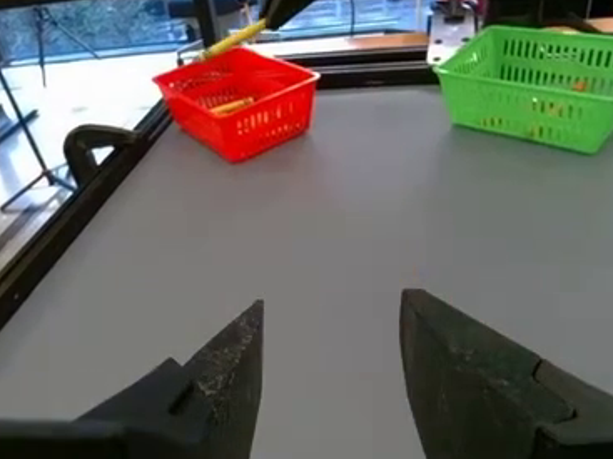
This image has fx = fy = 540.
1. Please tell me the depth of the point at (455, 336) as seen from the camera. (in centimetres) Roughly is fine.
Approximately 8 centimetres
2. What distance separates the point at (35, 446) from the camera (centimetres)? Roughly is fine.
Approximately 3 centimetres
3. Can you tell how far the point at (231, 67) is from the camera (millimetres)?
Approximately 611 millimetres
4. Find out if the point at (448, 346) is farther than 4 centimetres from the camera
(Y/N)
Y
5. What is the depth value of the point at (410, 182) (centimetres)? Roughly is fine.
Approximately 44 centimetres
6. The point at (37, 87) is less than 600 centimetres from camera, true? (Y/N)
Y
